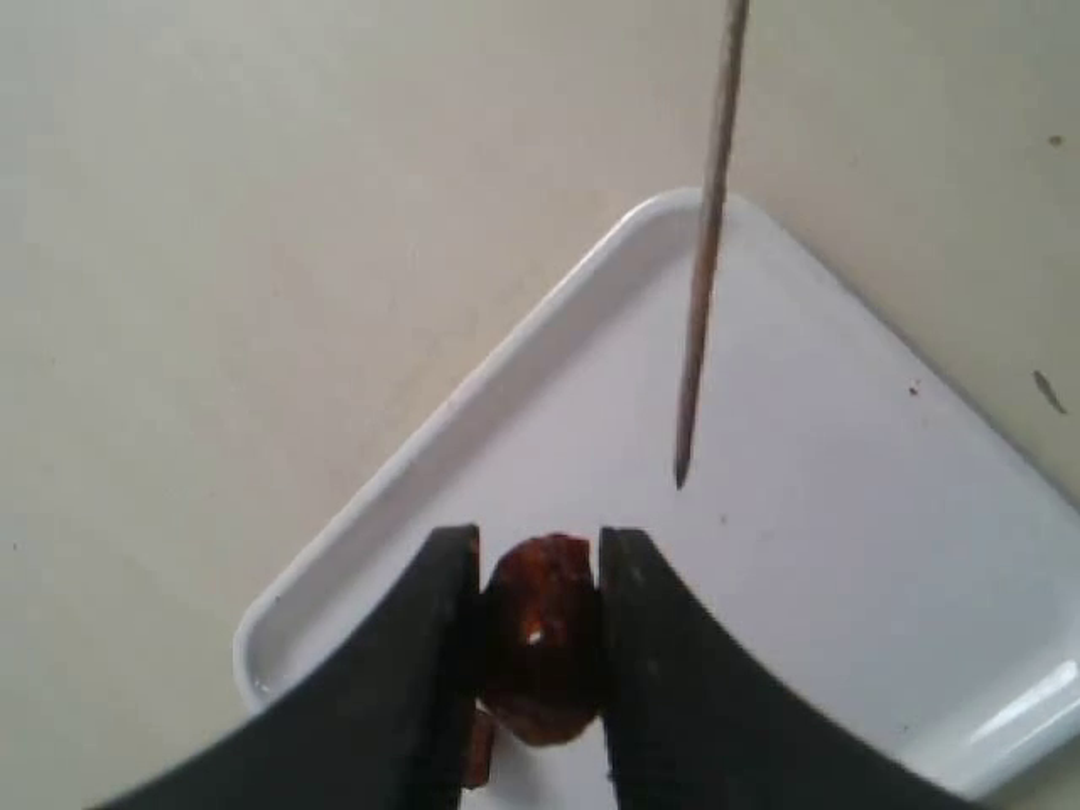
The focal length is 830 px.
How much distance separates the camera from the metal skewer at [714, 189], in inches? I'd estimate 9.9 inches.
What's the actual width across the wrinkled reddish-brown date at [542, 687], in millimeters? Maybe 16 millimeters.
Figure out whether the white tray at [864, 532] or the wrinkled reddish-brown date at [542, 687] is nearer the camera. The wrinkled reddish-brown date is in front.
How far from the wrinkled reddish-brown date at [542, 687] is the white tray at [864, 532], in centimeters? Straight line: 17.2 centimeters.
